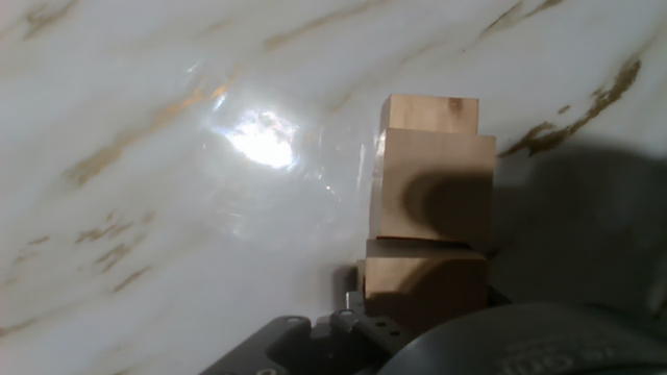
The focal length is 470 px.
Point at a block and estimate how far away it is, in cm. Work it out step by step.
Location: (427, 275)
Endpoints: (365, 286), (487, 286)
Apparent size = 487 - 365 = 122 px
Actual size ≈ 4.5 cm
Depth = focal length · actual size / apparent size = 470 · 4.5 / 122 = 17.3 cm
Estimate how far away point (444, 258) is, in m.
0.173
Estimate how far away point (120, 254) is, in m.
0.306
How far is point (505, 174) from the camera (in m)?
0.308
